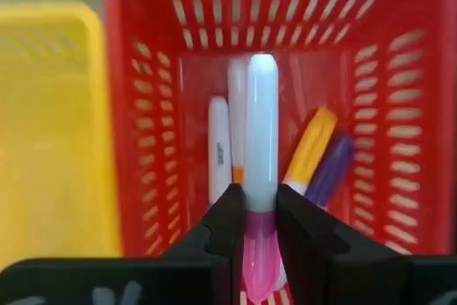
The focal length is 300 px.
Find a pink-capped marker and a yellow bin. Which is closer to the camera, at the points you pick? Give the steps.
Pink-capped marker: at (260, 269), depth ≈ 9.9 cm
Yellow bin: at (28, 203), depth ≈ 15.3 cm
Compare the depths: 9.9 < 15.3
Answer: pink-capped marker
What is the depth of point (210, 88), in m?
0.15
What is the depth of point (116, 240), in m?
0.10
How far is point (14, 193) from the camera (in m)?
0.15
